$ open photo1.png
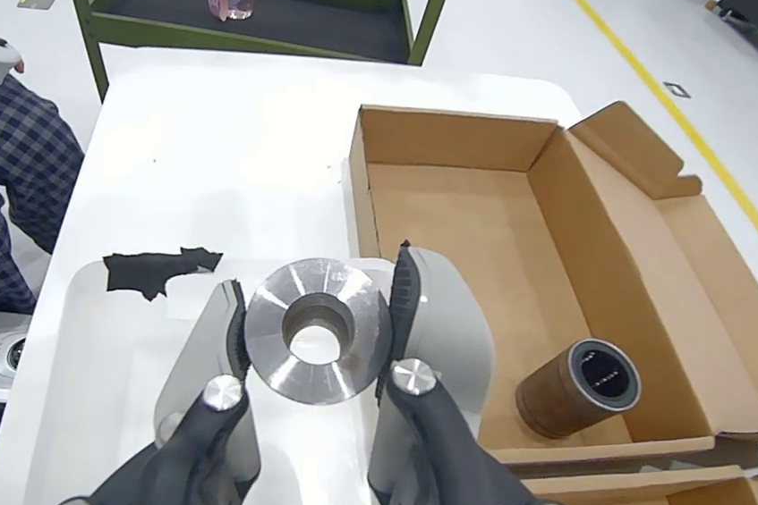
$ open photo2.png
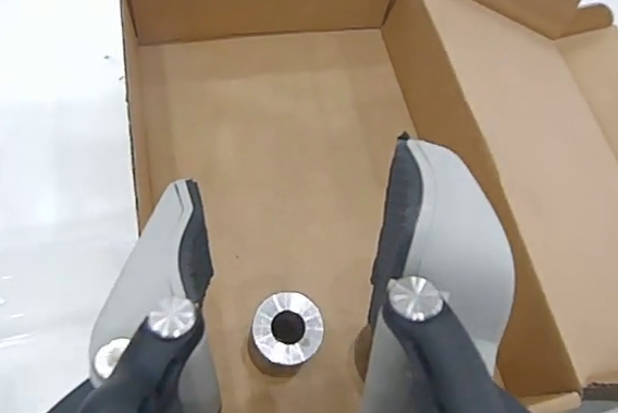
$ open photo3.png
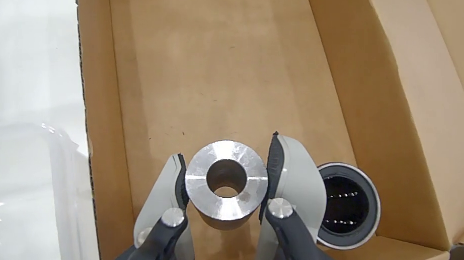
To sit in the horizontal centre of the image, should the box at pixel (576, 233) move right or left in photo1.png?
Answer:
left
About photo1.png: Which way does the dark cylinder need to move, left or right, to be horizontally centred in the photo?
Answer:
left
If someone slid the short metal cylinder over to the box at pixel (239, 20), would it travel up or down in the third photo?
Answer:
up
